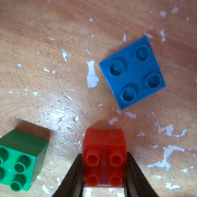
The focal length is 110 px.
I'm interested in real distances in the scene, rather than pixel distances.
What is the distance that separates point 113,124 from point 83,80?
43 millimetres

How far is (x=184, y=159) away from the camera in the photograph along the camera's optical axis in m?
0.098

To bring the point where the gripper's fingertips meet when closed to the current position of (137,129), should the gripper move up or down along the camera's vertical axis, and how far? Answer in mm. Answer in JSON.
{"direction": "up", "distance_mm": 24}

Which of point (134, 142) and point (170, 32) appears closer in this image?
point (170, 32)

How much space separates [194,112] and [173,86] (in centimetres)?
2.9

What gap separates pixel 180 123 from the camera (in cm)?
9.1

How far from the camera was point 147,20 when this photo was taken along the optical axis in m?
0.076

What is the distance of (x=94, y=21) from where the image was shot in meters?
0.078

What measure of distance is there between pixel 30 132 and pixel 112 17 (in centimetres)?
10.9

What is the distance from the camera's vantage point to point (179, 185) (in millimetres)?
105

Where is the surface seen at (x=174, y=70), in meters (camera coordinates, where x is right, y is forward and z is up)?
(0.059, 0.082, 0.020)

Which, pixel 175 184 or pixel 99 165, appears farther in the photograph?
pixel 175 184

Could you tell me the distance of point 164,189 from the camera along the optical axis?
10.7 centimetres

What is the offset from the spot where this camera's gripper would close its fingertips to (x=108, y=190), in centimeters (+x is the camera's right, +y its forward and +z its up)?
(0.4, 1.5, -3.6)

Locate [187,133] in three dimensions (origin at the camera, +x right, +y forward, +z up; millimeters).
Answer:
(78, 93, -28)

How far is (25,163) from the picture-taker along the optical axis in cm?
8.2

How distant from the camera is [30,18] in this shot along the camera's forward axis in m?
0.080

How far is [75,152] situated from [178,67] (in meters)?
0.110

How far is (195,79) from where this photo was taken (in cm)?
8.2

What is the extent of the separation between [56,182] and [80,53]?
0.115 m

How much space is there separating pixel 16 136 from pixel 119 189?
0.105 meters

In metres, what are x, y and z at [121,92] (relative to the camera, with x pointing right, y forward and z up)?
(0.014, 0.066, 0.003)

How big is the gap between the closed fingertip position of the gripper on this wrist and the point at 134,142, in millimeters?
29

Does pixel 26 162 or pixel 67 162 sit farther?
pixel 67 162

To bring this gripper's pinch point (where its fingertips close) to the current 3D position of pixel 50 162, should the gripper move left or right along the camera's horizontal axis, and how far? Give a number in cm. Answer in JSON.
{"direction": "left", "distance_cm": 5.1}
